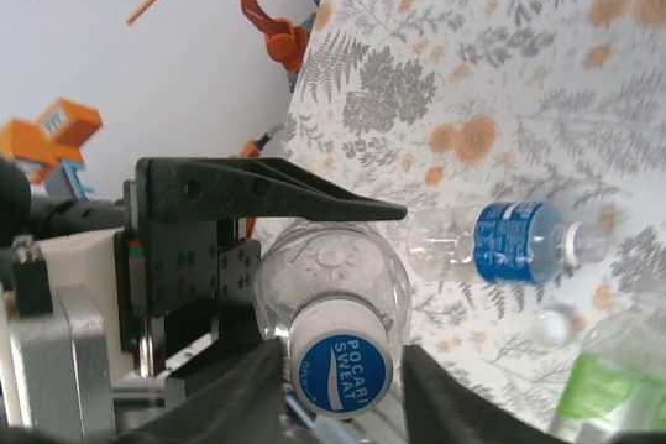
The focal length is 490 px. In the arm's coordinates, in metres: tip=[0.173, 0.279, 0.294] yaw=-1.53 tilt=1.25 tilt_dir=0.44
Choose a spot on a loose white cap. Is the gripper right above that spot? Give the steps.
Loose white cap: at (552, 325)
Spot straight below the gripper: (631, 367)
Error right in the image ≈ -0.074 m
Error up in the image ≈ 0.036 m
Image right, in the arm's axes = (cos(yaw), sin(yaw)) = (cos(-1.53), sin(-1.53)) = (0.041, -0.999)
Image up, in the arm's axes = (-sin(yaw), cos(yaw)) = (0.999, 0.041)
Move = error right · image right + error up · image up = -0.074 · (0.041, -0.999) + 0.036 · (0.999, 0.041) = (0.033, 0.075) m
Goal = tip + move = (0.173, 0.279) + (0.033, 0.075) = (0.206, 0.354) m
Distance to move = √(0.033² + 0.075²) = 0.082 m
Lined up (within 0.02 m)? 0.082 ≥ 0.02, so no
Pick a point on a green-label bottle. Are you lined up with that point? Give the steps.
Green-label bottle: at (612, 379)
Spot straight below the gripper: (631, 367)
Error right in the image ≈ -0.010 m
Error up in the image ≈ -0.007 m
Image right, in the arm's axes = (cos(yaw), sin(yaw)) = (cos(-1.53), sin(-1.53)) = (0.041, -0.999)
Image up, in the arm's axes = (-sin(yaw), cos(yaw)) = (0.999, 0.041)
Move = error right · image right + error up · image up = -0.010 · (0.041, -0.999) + (-0.007) · (0.999, 0.041) = (-0.007, 0.010) m
Goal = tip + move = (0.173, 0.279) + (-0.007, 0.010) = (0.166, 0.289) m
Distance to move = √((-0.007)² + 0.010²) = 0.012 m
Lined up (within 0.02 m)? 0.012 < 0.02, so yes
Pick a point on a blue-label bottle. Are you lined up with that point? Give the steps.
Blue-label bottle: at (513, 241)
Spot straight below the gripper: (631, 367)
Error right in the image ≈ -0.067 m
Error up in the image ≈ 0.093 m
Image right, in the arm's axes = (cos(yaw), sin(yaw)) = (cos(-1.53), sin(-1.53)) = (0.041, -0.999)
Image up, in the arm's axes = (-sin(yaw), cos(yaw)) = (0.999, 0.041)
Move = error right · image right + error up · image up = -0.067 · (0.041, -0.999) + 0.093 · (0.999, 0.041) = (0.090, 0.071) m
Goal = tip + move = (0.173, 0.279) + (0.090, 0.071) = (0.263, 0.350) m
Distance to move = √(0.090² + 0.071²) = 0.115 m
Lined up (within 0.02 m)? 0.115 ≥ 0.02, so no
